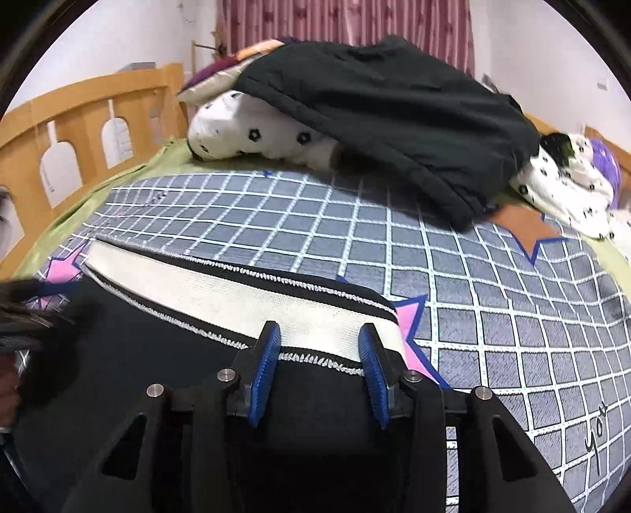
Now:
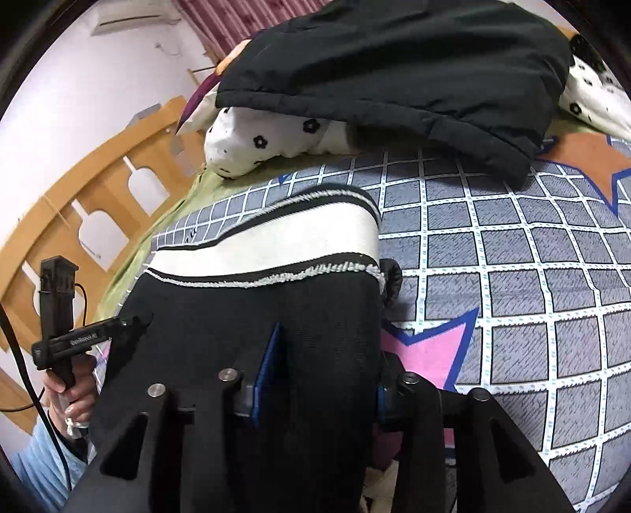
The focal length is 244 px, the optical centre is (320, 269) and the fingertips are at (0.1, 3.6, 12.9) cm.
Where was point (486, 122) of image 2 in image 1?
[452, 180]
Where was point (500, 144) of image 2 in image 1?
[457, 198]
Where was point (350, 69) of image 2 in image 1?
[366, 108]
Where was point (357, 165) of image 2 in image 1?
[337, 184]
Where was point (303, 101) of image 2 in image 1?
[319, 117]
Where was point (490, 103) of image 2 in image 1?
[460, 169]
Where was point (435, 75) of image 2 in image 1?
[427, 136]
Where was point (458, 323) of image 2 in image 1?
[413, 302]
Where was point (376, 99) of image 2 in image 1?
[377, 138]
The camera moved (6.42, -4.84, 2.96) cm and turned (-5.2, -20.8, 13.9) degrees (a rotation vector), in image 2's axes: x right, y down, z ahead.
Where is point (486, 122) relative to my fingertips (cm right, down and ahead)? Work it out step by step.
Same point in image 1: (452, 180)
Lens distortion: too large to triangulate
Depth by eye ≈ 14.1 cm
Right of the camera ≈ 14.0 cm
Down from the camera ≈ -12.3 cm
From the fingertips = (right, down, depth) − fingertips = (14.0, -12.3, 14.1) − (0.1, 3.6, 12.9) = (13.9, -15.9, 1.2) cm
Would the fingertips close on that exact spot? no
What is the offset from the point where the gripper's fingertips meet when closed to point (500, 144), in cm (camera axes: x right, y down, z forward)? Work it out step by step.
Same point in image 1: (457, 198)
Lens distortion: too large to triangulate
Depth by eye ≈ 14.1 cm
Right of the camera ≈ 15.0 cm
Down from the camera ≈ -10.4 cm
From the fingertips = (right, down, depth) − fingertips = (15.0, -10.4, 14.1) − (0.1, 3.6, 12.9) = (14.9, -14.0, 1.2) cm
Would the fingertips close on that exact spot? no
